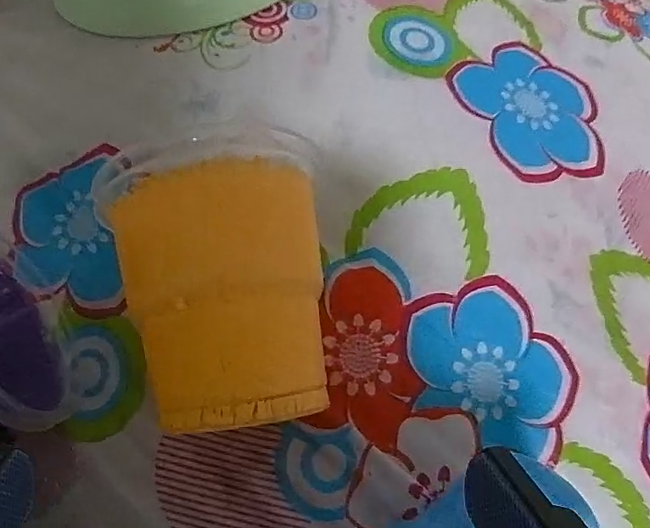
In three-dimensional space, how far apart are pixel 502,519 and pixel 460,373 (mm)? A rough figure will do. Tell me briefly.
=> Straight-line distance, pixel 502,519 to pixel 460,373: 96 millimetres.
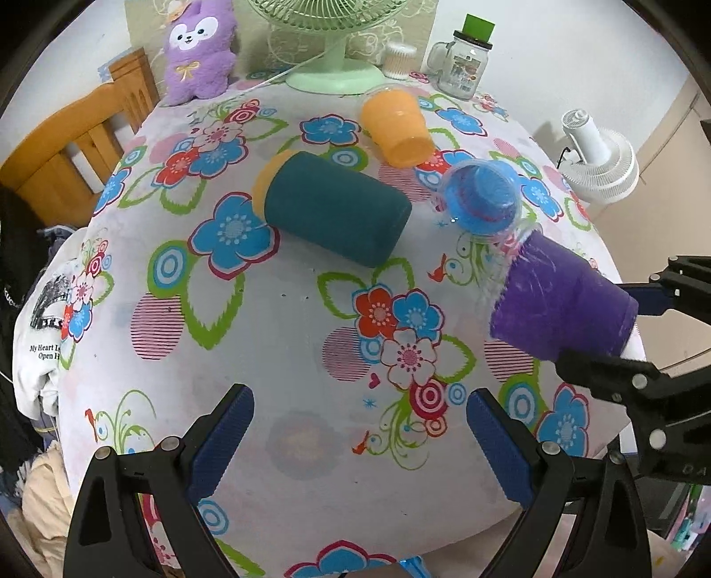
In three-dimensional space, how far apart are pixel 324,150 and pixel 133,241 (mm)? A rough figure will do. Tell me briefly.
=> Straight-line distance, pixel 324,150 to pixel 133,241: 226 millimetres.
